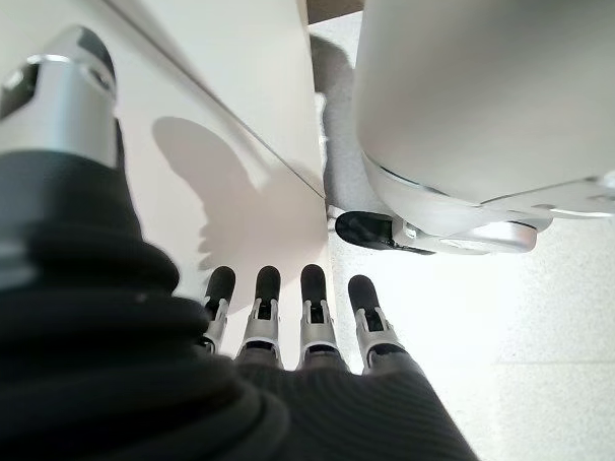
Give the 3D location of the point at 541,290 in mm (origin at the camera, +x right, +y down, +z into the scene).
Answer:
(376, 96, 570)

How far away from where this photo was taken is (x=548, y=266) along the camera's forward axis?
56.9cm

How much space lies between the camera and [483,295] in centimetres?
58.5

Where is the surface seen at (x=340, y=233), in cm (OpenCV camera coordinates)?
(6.2, 0.4, 61.1)

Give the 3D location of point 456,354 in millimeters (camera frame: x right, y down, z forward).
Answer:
(251, 211, 593)

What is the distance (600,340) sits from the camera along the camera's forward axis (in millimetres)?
552

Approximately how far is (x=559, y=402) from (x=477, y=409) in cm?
11.8

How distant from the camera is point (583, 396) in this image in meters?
0.553

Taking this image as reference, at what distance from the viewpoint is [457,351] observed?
1.944ft

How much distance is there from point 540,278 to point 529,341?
0.338 ft

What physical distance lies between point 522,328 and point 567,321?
64 millimetres

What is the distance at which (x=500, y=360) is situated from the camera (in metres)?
0.578

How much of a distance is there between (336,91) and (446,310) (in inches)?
18.25

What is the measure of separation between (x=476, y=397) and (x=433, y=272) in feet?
0.689

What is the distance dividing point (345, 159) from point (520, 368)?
455mm

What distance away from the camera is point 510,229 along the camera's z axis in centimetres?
30.0

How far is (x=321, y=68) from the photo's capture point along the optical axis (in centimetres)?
65.9

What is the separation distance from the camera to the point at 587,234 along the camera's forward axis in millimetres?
561
